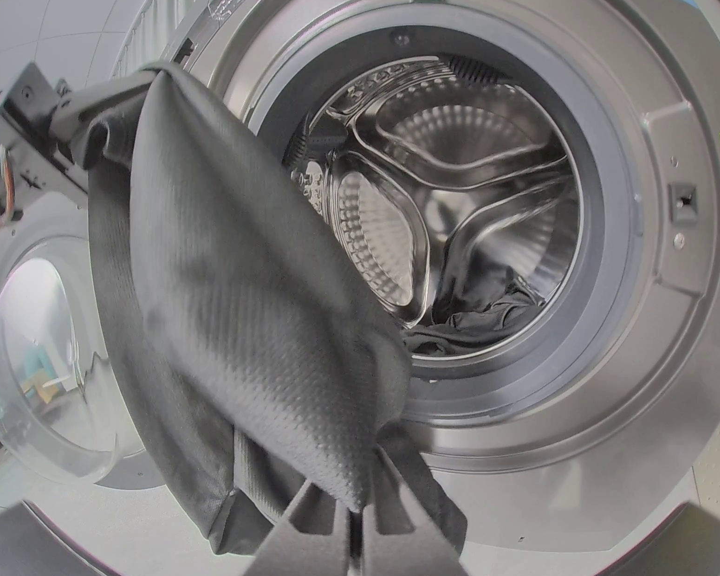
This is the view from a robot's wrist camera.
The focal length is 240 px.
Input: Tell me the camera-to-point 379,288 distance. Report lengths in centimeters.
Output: It's 52.6 centimetres away.
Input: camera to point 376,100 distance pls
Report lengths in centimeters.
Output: I'd say 39.5 centimetres.
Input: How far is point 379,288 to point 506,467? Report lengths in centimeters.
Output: ~40.6 centimetres
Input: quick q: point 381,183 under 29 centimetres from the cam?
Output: No.
